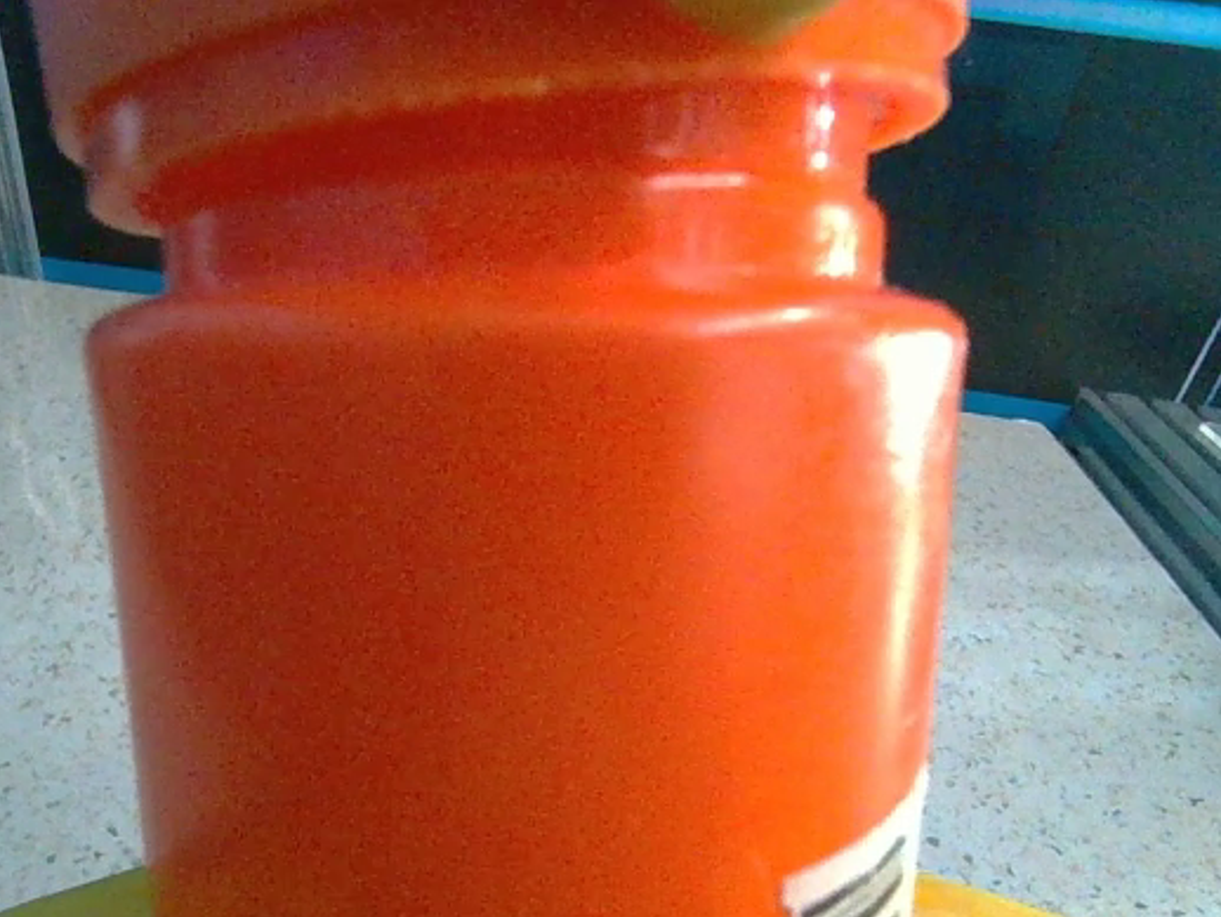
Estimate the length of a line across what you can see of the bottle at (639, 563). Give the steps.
Actual size ≈ 4.9 cm
Endpoints: (114, 563), (946, 563)
Size in the image = 946 - 114 = 832 px
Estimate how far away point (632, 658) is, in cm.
4.7
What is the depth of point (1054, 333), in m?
0.57
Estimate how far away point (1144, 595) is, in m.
0.40
